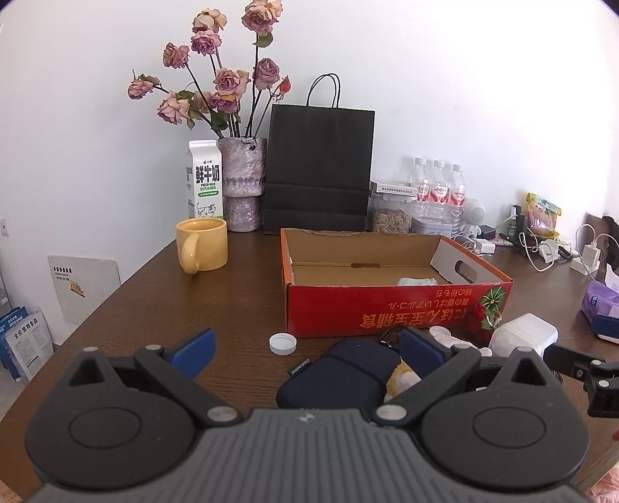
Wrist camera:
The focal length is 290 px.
Operator: For the log: distance between the point at [159, 248] and the point at [280, 159], in inches?
Robot: About 19.4 inches
Operator: For the log: distance between the point at [388, 112] and the point at [360, 249], in inches?
Robot: About 17.6 inches
Operator: For the log: distance between the point at [331, 170] and the point at [212, 292], in inches?
Robot: About 16.2 inches
Operator: Depth reading at the point at [360, 249], in inches?
Robot: About 21.2 inches
